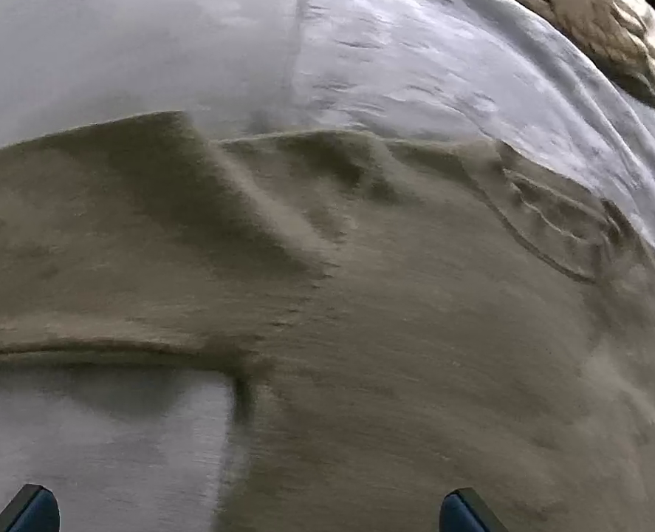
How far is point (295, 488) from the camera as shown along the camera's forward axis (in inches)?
8.03

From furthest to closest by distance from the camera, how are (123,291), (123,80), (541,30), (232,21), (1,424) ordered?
1. (541,30)
2. (232,21)
3. (123,80)
4. (123,291)
5. (1,424)

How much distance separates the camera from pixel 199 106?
11.29 inches

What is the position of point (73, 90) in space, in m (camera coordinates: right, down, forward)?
(-0.162, -0.128, 0.260)

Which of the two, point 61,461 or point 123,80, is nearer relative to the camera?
point 61,461

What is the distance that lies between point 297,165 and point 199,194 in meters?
0.075

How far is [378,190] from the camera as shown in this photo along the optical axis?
0.301 m

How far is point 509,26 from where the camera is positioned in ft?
1.420

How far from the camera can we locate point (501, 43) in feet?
1.416

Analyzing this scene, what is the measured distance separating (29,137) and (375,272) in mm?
231

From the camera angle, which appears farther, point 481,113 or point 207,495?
point 481,113

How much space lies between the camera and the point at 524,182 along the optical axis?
0.340m

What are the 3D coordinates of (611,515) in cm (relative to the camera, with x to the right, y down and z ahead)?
(20.2, 15.0, 23.3)

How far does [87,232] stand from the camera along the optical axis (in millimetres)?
226

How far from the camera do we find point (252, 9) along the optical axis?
34.6cm

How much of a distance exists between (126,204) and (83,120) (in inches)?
2.96

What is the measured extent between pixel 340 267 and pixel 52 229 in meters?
0.165

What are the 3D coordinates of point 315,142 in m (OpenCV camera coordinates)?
(-0.006, -0.085, 0.305)

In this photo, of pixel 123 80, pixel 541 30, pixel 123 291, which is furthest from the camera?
pixel 541 30

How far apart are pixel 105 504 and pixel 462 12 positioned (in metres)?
0.553

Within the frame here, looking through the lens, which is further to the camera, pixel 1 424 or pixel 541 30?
pixel 541 30

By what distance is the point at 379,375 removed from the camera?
0.789 feet

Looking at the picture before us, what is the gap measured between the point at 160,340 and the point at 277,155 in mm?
144
